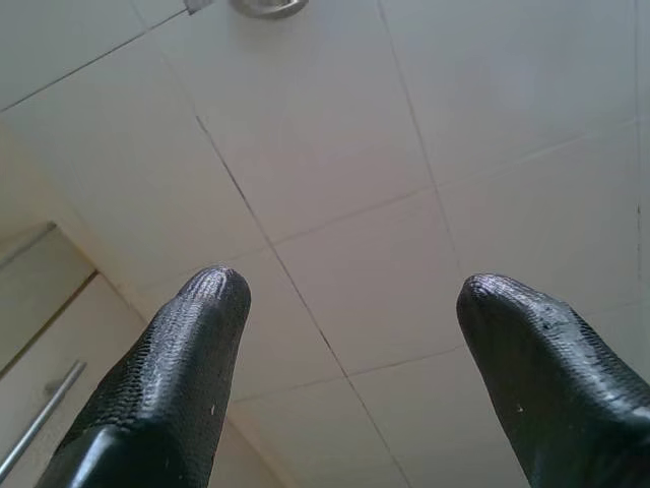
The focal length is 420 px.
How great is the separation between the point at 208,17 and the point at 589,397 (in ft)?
1.309

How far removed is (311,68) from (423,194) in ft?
0.564

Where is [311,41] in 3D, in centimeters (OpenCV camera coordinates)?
(-1.4, -17.7, 36.4)

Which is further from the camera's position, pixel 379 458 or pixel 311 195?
pixel 379 458

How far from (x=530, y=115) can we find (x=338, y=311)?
0.316 meters

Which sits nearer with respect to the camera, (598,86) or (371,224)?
(598,86)

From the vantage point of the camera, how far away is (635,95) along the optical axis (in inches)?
14.68

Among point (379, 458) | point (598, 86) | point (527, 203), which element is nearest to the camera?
point (598, 86)

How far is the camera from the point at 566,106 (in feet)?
1.253

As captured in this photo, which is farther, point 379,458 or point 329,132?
point 379,458

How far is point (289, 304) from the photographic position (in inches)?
21.37

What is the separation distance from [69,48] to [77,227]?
0.695 feet

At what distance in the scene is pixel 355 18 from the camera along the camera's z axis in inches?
13.88

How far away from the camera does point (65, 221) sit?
0.503 m

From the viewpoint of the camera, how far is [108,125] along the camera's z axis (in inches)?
16.89

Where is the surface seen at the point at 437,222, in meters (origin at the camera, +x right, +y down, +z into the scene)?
(0.123, -0.022, 0.459)

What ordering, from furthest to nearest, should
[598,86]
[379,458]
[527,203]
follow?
[379,458]
[527,203]
[598,86]

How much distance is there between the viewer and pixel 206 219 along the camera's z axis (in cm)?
48.0

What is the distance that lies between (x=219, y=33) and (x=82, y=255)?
0.327 m

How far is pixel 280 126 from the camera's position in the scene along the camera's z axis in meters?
0.410

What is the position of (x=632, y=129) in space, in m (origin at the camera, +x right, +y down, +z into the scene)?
(0.290, -0.107, 0.389)

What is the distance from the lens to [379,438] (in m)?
0.714

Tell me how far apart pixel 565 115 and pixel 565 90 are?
23 mm
